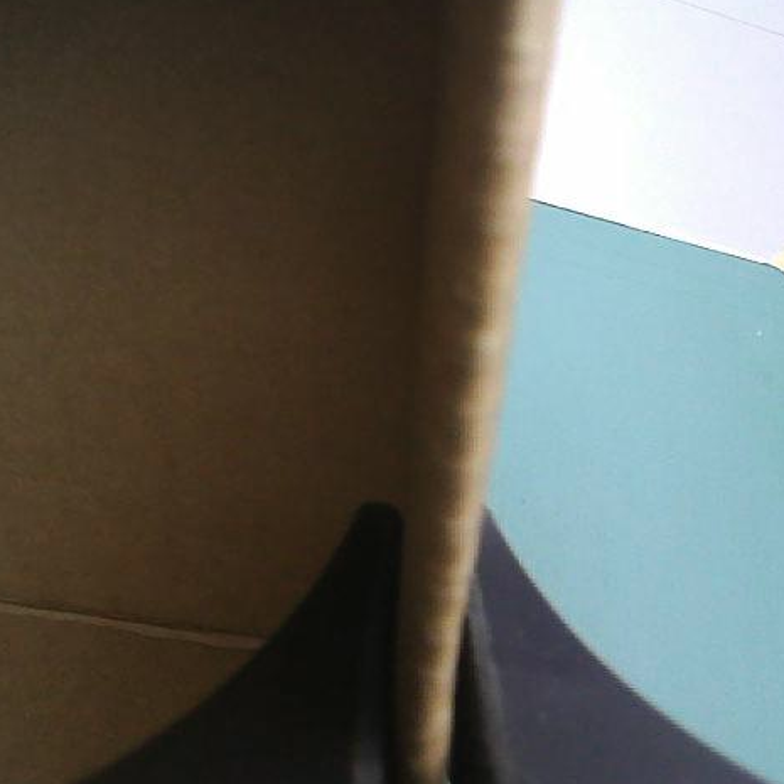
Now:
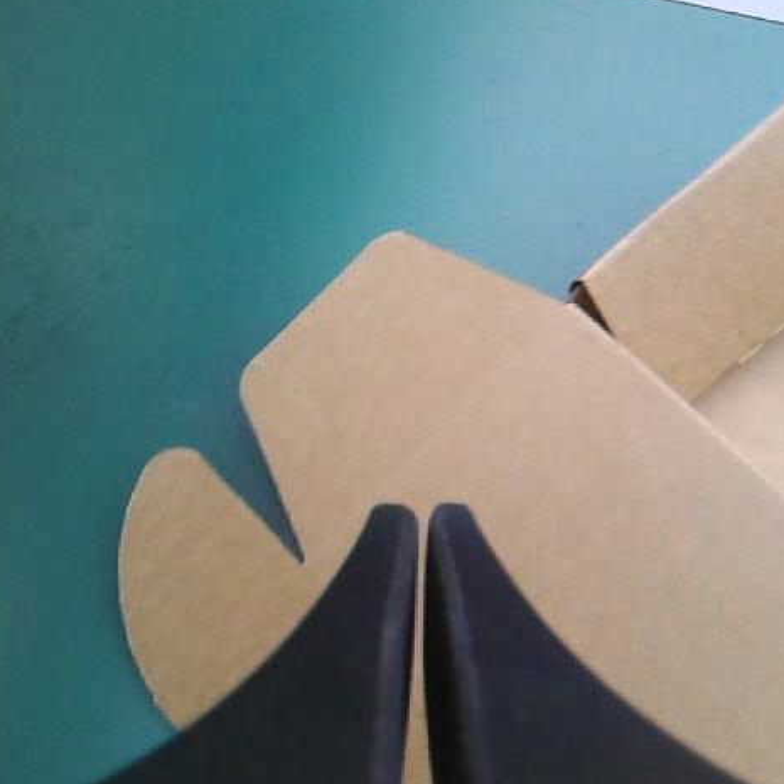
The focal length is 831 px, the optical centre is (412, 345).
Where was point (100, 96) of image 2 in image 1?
out of view
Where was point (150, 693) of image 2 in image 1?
out of view
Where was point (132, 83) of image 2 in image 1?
out of view
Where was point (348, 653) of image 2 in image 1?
on the gripper
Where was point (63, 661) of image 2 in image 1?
out of view
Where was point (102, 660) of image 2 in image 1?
out of view
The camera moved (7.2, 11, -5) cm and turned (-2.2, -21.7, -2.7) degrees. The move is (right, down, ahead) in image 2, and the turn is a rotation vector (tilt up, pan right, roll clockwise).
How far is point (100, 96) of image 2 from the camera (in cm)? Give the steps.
Same point in image 1: out of view, so can't triangulate
Depth by eye ≈ 57.8 cm
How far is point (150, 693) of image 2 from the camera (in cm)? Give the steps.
Same point in image 1: out of view, so can't triangulate
Depth by eye ≈ 41.0 cm
